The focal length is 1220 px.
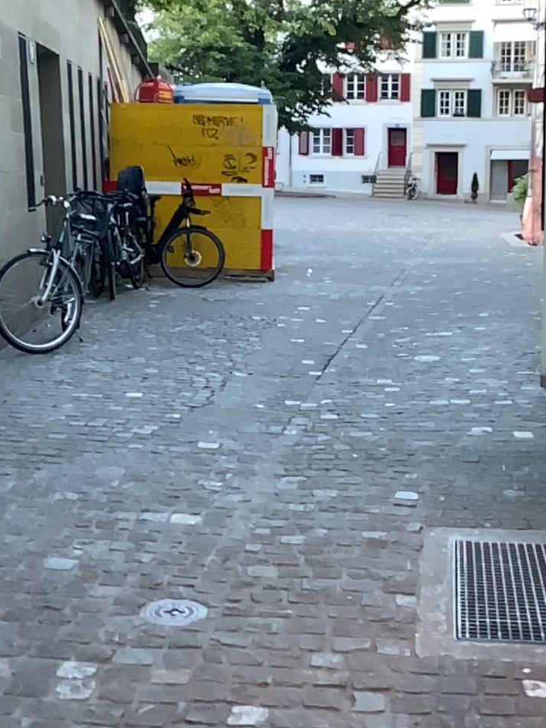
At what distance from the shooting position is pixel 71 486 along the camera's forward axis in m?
4.89

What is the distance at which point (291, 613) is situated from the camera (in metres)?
3.63

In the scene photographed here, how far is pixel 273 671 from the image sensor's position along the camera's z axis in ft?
10.6

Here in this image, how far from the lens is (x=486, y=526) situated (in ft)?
14.6
